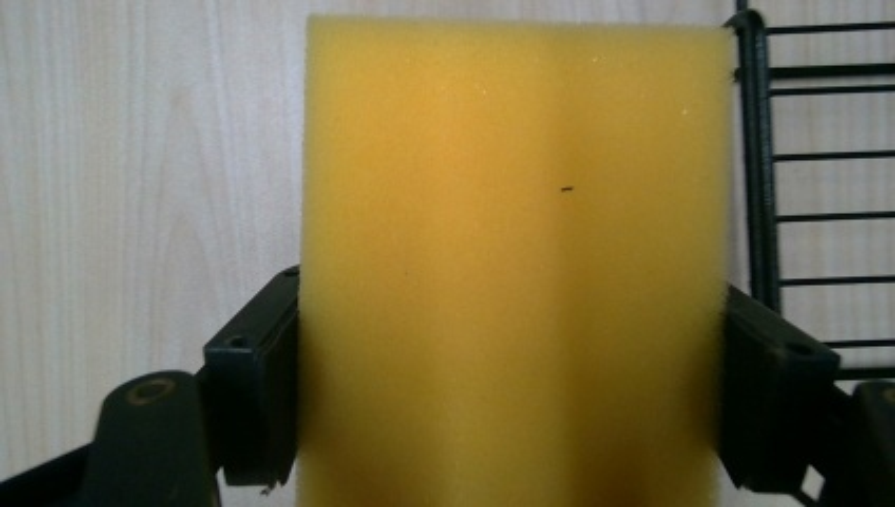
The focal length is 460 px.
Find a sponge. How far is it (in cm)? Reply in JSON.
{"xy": [507, 263], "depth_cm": 7.2}
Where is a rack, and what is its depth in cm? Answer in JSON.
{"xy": [811, 159], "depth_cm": 16.2}
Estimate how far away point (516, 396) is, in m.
0.074
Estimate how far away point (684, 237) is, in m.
0.073
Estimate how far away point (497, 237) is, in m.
0.072
